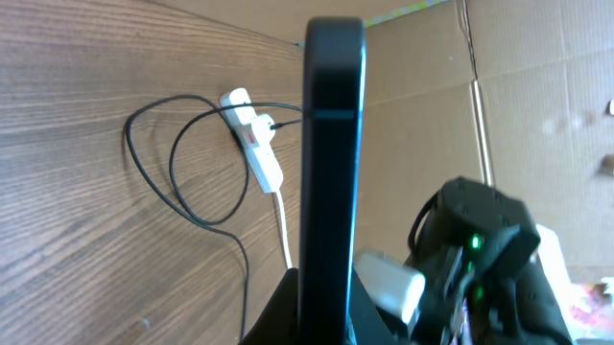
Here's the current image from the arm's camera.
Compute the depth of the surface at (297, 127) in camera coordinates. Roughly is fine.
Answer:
82cm
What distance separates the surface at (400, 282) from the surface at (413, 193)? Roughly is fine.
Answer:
83cm
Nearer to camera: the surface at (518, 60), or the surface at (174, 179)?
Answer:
the surface at (174, 179)
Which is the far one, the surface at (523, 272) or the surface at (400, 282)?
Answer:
the surface at (523, 272)
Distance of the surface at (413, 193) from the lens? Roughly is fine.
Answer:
95cm
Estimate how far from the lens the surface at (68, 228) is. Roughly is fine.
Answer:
30cm
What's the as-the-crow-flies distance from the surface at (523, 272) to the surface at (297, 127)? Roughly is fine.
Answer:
63cm
